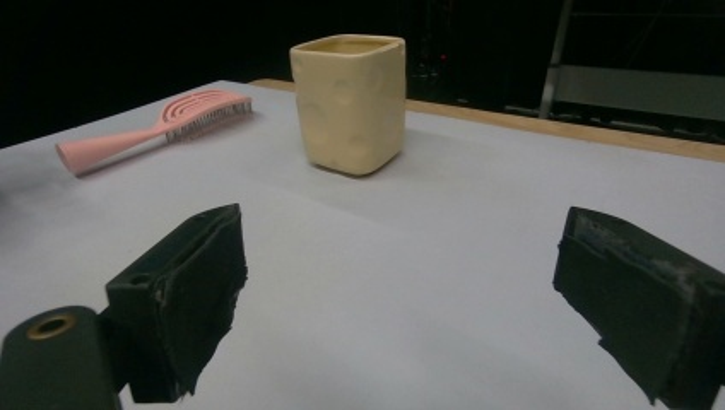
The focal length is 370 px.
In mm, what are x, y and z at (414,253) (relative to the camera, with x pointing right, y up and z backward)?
(37, -33, -257)

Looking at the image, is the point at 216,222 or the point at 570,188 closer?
the point at 216,222

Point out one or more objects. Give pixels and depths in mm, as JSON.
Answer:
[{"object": "cup", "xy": [351, 103], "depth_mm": 302}, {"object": "brush", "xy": [146, 134], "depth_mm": 413}]

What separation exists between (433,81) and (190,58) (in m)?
1.141

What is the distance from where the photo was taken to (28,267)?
268mm

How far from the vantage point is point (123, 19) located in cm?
101.5

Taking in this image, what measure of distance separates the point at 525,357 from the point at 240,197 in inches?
10.02

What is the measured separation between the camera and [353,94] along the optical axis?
0.298 meters

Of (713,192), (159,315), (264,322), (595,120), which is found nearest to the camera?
(159,315)

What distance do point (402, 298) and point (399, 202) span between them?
105mm

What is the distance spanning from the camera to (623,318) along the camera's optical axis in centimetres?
7.3

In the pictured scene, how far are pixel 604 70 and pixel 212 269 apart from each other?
175.3 centimetres

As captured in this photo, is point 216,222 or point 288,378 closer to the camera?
point 216,222

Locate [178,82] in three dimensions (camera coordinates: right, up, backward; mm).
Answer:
(-579, 390, -1174)

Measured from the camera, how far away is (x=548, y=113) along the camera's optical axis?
156.1 centimetres

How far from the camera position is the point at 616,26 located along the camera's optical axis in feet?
4.536

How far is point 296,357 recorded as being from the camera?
19.5 cm

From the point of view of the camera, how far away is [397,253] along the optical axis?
0.848ft
